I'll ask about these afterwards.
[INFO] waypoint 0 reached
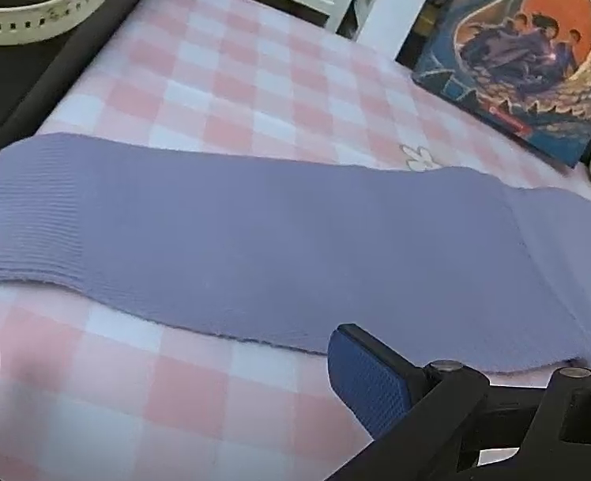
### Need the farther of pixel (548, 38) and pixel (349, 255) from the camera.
Pixel (548, 38).

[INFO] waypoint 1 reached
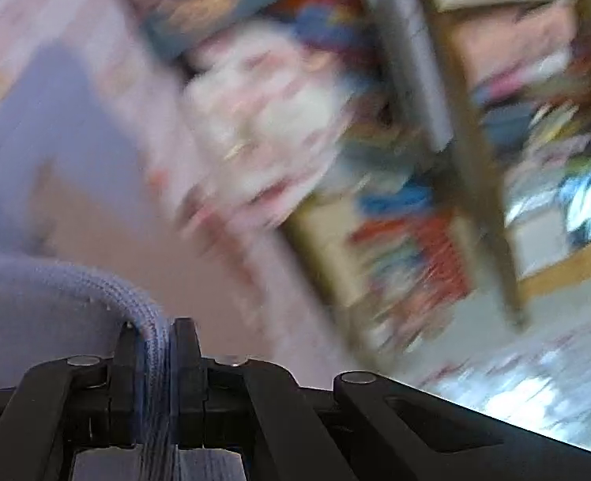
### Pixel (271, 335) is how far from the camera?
~65.3 cm.

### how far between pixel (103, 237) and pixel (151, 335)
~27.6 cm.

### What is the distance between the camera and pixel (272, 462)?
~7.4 cm.

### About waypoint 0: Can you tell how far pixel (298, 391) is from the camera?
~20.8 cm.

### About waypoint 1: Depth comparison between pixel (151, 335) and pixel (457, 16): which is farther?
Pixel (457, 16).

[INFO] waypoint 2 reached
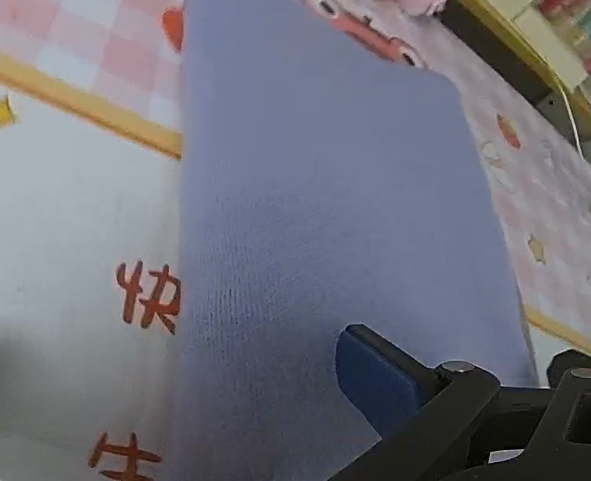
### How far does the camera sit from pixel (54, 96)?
~20.8 cm.

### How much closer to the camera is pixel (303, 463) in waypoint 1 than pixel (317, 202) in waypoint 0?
20.9 cm.

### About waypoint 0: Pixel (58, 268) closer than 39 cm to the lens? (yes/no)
Yes.

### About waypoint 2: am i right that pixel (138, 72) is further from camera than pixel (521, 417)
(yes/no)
Yes.

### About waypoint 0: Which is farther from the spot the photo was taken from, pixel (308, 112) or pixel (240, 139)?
Pixel (308, 112).

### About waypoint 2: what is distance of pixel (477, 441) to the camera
~9.2 cm.

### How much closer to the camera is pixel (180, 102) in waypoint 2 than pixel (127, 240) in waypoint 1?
16.1 cm.

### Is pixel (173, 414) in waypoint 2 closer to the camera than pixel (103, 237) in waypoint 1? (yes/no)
Yes.

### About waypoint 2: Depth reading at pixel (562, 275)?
~46.0 cm.

